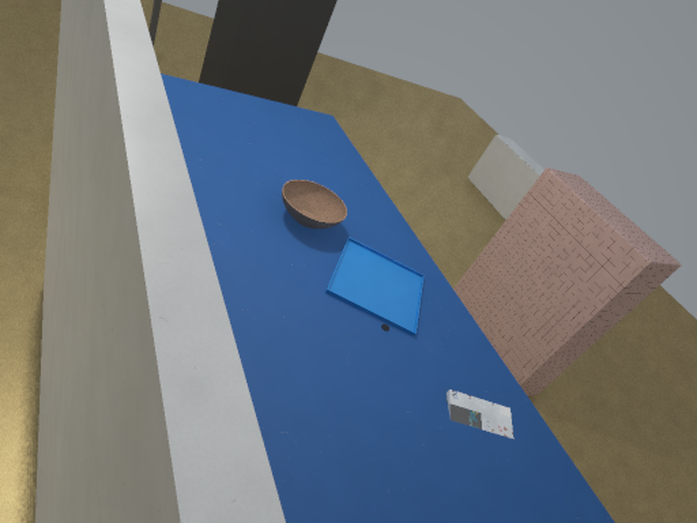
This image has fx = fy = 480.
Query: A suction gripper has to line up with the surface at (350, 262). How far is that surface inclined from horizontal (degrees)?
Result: 0 degrees
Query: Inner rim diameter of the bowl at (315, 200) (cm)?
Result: 16.2 centimetres
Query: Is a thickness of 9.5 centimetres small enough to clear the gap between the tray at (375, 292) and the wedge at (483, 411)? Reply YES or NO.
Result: YES
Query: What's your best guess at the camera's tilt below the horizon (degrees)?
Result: 34 degrees
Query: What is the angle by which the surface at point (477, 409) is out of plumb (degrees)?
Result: 77 degrees
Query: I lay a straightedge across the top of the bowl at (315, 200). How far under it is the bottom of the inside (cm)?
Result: 5.8 centimetres
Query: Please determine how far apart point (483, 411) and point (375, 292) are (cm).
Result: 33.6 centimetres
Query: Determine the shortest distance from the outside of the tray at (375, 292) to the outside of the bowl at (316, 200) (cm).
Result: 4.6 centimetres
